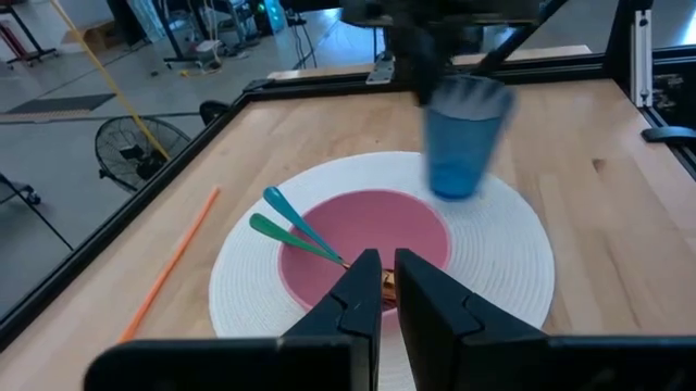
1. Would the blue cup survive a crop that discards the right half of the image?
no
2. If the image were flipped so that left becomes right, which side of the blue cup would the teal handle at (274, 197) be on, right or left?
right
